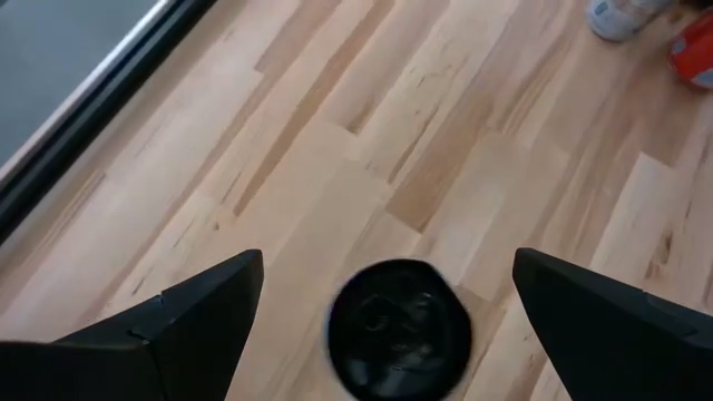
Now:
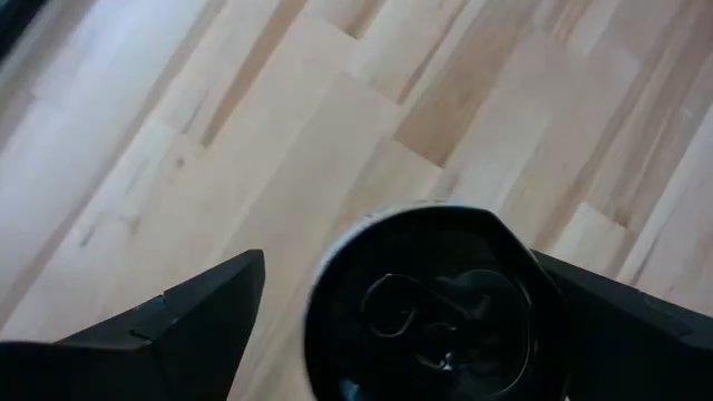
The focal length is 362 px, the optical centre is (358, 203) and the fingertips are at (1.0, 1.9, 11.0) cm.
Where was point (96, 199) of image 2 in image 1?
[146, 257]
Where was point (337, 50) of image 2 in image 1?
[340, 143]
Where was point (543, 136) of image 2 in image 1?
[499, 209]
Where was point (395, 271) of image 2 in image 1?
[379, 293]
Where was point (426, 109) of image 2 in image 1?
[409, 188]
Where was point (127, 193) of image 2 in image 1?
[172, 251]
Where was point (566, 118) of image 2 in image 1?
[516, 196]
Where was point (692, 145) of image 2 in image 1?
[613, 217]
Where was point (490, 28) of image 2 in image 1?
[456, 128]
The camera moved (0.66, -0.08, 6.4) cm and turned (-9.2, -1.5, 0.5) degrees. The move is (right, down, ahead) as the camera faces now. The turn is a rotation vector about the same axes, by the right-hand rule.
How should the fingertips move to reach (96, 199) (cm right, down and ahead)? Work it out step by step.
Same point in image 1: (146, 257)
Lens distortion: small
Without the rotation = (146, 257) rotated by (9.2, 1.5, -0.5) degrees = (161, 200)
Parallax in x = 161 − 96 = 65 px
Pixels from centre = 161 − 358 = -197 px
Depth = (focal length × move right − pixels from centre × move ahead) ÷ parallax = (362 × 0.66 − (-197) × 6.4) ÷ 65 = (238.92 − (-1260.8)) ÷ 65 = 1499.72 ÷ 65 = 23.1 cm
Right of the camera ≈ -17.0 cm
Down from the camera ≈ -0.2 cm
Offset = (right, down, depth) − fingertips = (-17.0, -0.2, 23.1) − (1.0, 1.9, 11.0) = (-18.0, -2.1, 12.1) cm
Between the fingers? no
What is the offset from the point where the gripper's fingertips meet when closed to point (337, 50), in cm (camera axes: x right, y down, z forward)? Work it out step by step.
Same point in image 1: (340, 143)
Lens distortion: small
Without the rotation = (340, 143) rotated by (9.2, 1.5, -0.5) degrees = (348, 81)
Parallax in y = 81 − 50 = 31 px
Pixels from centre = 81 − 203 = -122 px
Depth = (focal length × move down − pixels from centre × move ahead) ÷ parallax = (362 × (-0.08) − (-122) × 6.4) ÷ 31 = (-28.96 − (-780.8)) ÷ 31 = 751.84 ÷ 31 = 24.3 cm
Right of the camera = (x − centre x) × depth ÷ focal length = (337 − 358) × 24.3 ÷ 362 = -1.4 cm
Down from the camera = (y − centre y) × depth ÷ focal length = (50 − 203) × 24.3 ÷ 362 = -10.3 cm
Offset = (right, down, depth) − fingertips = (-1.4, -10.3, 24.3) − (1.0, 1.9, 11.0) = (-2.4, -12.2, 13.3) cm
Between the fingers? no
